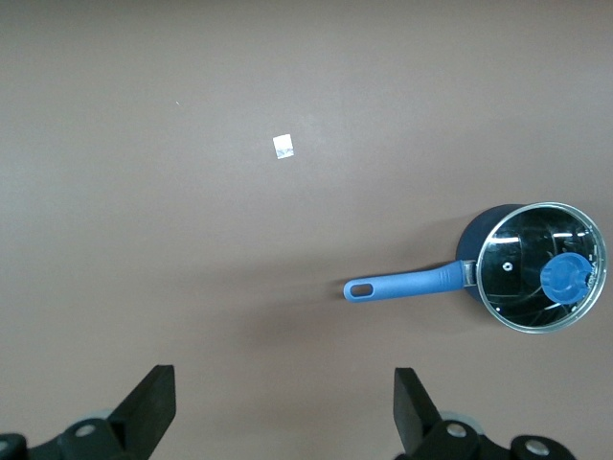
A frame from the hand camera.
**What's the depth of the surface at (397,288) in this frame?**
Somewhere near 45.9 centimetres.

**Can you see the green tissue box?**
no

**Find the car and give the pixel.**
I don't see the car anywhere in the frame.

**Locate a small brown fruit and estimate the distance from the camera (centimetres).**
There isn't a small brown fruit in this view.

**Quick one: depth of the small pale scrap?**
The depth is 53.1 centimetres.

